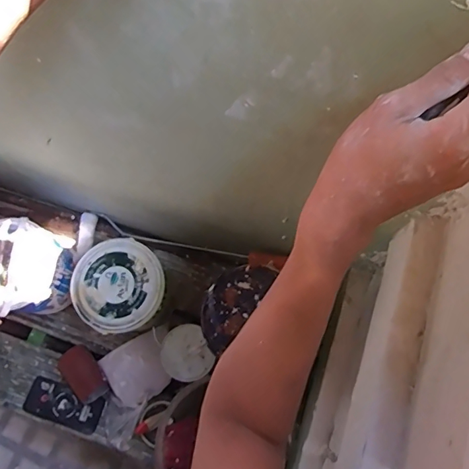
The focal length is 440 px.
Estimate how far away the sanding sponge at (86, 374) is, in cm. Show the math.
Endpoints: (67, 351), (99, 397)
Actual size: about 12.2 cm
Size in the image = sqrt((99 - 67)^2 + (397 - 351)^2) = 56 px
Distance = focal length * actual size / size in the image = 440 * 12.2 / 56 = 95.9 cm
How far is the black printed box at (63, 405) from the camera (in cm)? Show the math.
Endpoints: (28, 392), (100, 418)
Actual size: about 16.3 cm
Size in the image = sqrt((100 - 28)^2 + (418 - 392)^2) = 77 px
Distance = focal length * actual size / size in the image = 440 * 16.3 / 77 = 93.1 cm
